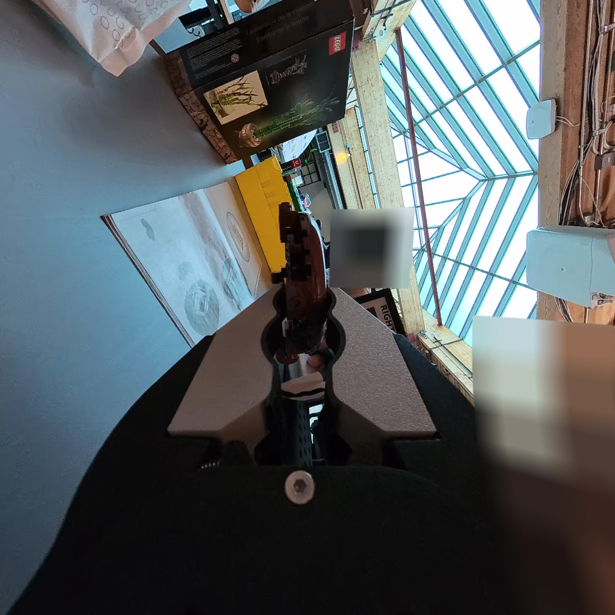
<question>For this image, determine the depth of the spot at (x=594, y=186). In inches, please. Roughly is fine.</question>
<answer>83 in.</answer>
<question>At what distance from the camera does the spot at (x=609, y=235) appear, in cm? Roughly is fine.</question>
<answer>167 cm.</answer>
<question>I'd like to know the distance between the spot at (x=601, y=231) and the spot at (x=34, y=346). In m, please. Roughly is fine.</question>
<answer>2.71 m.</answer>
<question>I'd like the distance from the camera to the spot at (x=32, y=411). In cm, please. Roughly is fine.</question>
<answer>10 cm.</answer>
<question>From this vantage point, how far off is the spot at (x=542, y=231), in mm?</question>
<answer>2070 mm.</answer>
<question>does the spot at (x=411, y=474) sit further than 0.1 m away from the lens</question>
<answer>No.</answer>
